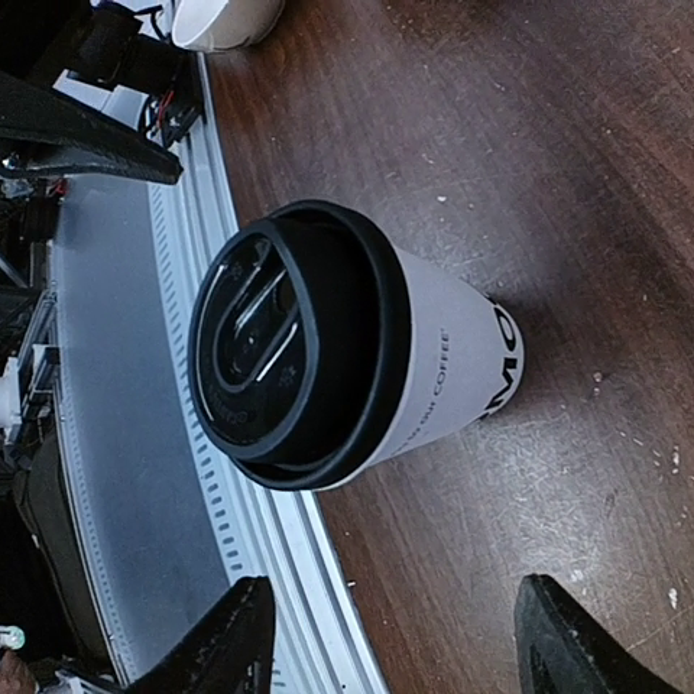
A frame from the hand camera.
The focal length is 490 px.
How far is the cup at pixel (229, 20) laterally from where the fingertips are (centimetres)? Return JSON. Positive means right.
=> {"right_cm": -12.8}
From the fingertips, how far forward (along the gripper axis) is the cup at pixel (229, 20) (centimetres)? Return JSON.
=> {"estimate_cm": 33.2}
